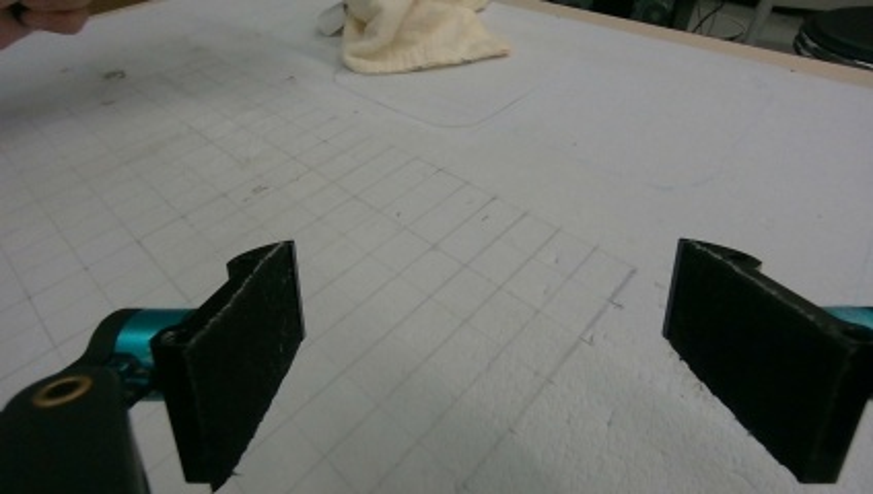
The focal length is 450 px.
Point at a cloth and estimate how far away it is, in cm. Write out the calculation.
Location: (404, 36)
Edges: (342, 37), (497, 37)
Size in the image = 497 − 342 = 155 px
Physical size ≈ 13.4 cm
Distance = focal length × physical size ÷ size in the image = 450 × 13.4 ÷ 155 = 38.9 cm
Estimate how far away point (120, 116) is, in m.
0.321
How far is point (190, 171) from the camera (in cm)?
26.6
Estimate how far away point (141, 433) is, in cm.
15.1
